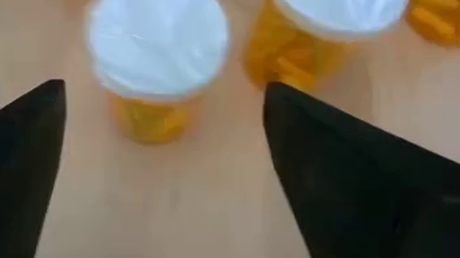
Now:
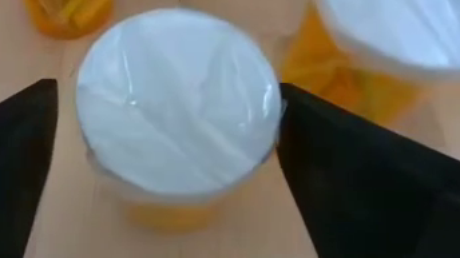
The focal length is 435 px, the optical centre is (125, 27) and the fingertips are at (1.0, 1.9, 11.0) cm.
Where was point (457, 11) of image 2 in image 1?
out of view
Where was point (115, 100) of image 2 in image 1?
[115, 31]
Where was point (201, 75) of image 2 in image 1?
[176, 21]
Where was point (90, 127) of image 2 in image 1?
[97, 46]
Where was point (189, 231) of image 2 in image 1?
[167, 142]
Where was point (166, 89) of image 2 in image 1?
[151, 27]
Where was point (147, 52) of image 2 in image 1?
[142, 3]
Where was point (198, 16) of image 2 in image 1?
out of view
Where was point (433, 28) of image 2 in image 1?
[346, 2]
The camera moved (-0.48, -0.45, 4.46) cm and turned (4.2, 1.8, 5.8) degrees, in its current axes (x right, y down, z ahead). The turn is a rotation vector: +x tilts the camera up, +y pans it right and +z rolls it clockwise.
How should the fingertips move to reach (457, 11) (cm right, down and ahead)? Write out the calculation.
Match in image 1: out of view, so can't triangulate
Depth ≈ 10.7 cm
Right of the camera = (x − centre x) × depth ÷ focal length = (457 − 125) × 10.7 ÷ 435 = 8.2 cm
Down from the camera = (y − centre y) × depth ÷ focal length = (11 − 27) × 10.7 ÷ 435 = -0.4 cm
From the fingertips = (right, down, depth) − fingertips = (8.2, -0.4, 10.7) − (1.0, 1.9, 11.0) = (7.2, -2.3, -0.3) cm
Would the fingertips close on that exact spot? no
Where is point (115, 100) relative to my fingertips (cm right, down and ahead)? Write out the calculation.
Match in image 1: (115, 31)
Lens distortion: small
Corrected for the turn = (115, 31) rotated by (-4.2, -1.8, -5.8) degrees = (103, 65)
Parallax in y = 65 − 100 = -35 px
Pixels from centre = 65 − 27 = 38 px
Depth = (focal length × move down − pixels from centre × move ahead) ÷ parallax = (435 × (-0.45) − 38 × 4.46) ÷ (-35) = (-195.75 − 169.48) ÷ (-35) = -365.23 ÷ (-35) = 10.4 cm
Right of the camera = (x − centre x) × depth ÷ focal length = (115 − 125) × 10.4 ÷ 435 = -0.2 cm
Down from the camera = (y − centre y) × depth ÷ focal length = (100 − 27) × 10.4 ÷ 435 = 1.7 cm
From the fingertips = (right, down, depth) − fingertips = (-0.2, 1.7, 10.4) − (1.0, 1.9, 11.0) = (-1.2, -0.2, -0.6) cm
Would the fingertips close on that exact spot? yes
